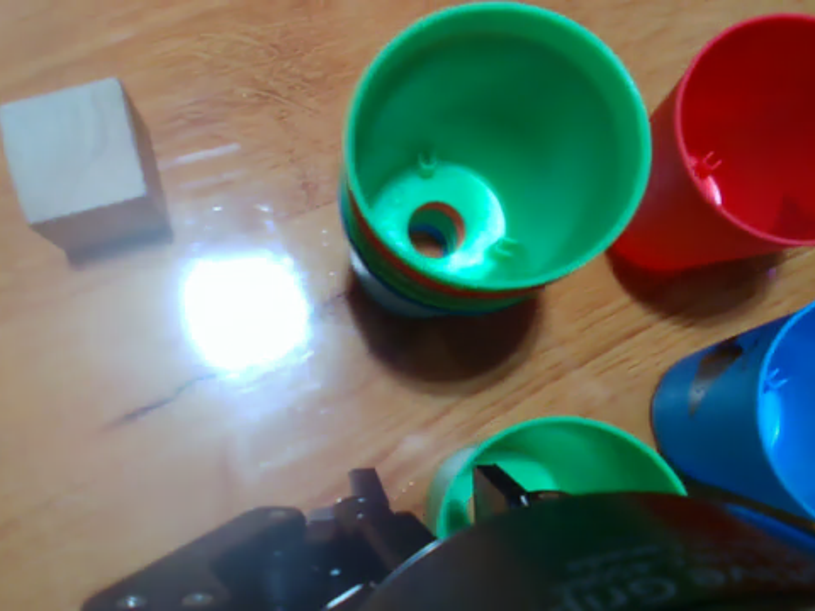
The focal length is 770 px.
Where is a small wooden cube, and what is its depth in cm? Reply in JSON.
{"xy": [77, 143], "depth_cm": 28.8}
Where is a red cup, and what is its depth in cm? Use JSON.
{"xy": [737, 192], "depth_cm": 32.4}
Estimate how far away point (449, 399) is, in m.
0.323
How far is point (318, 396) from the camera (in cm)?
32.4
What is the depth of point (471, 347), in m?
0.327
